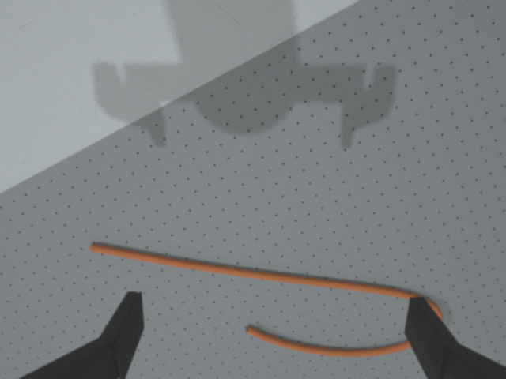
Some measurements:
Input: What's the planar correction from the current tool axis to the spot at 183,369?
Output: 6.1 cm to the left / 13.4 cm down
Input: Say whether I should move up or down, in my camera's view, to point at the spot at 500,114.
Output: up
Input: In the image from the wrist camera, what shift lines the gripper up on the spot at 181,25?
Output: 5.0 cm to the left / 10.7 cm up
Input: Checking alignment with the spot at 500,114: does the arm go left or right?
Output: right
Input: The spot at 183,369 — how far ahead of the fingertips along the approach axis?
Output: 11.7 cm
